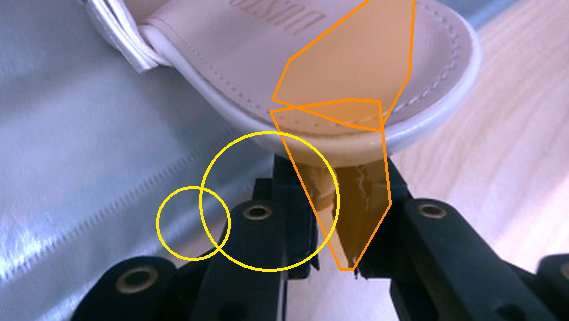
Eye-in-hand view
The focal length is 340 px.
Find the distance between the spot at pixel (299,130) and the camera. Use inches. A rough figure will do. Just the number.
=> 3
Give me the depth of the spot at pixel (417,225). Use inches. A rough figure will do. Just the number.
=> 3
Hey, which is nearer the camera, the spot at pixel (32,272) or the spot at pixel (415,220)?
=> spot at pixel (415,220)
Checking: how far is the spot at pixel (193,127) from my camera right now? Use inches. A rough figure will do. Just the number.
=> 6
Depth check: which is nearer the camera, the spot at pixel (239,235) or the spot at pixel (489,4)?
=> spot at pixel (239,235)
